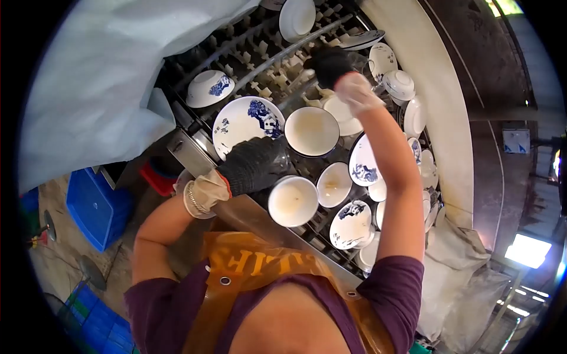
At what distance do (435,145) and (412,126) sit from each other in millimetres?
230

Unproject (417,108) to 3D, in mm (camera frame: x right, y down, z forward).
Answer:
(387, -216, 461)

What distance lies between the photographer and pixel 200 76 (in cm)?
29.1

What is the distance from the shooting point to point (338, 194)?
47.8 centimetres

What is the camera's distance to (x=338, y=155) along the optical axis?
0.45 m

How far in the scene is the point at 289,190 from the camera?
41.4 cm

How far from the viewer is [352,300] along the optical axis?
7.48 inches

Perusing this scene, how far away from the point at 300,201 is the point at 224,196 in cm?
19.2

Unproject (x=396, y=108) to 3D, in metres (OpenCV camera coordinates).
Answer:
(0.315, -0.212, 0.482)

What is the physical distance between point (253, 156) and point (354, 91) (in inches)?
8.10

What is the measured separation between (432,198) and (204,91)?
105.5 cm

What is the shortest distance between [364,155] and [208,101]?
14.88 inches

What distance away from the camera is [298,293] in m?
0.18

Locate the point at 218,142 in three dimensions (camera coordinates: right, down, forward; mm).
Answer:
(-155, -65, 335)

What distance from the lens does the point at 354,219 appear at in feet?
1.70

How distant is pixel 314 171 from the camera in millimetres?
456

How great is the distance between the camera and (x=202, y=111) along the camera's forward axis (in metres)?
0.35
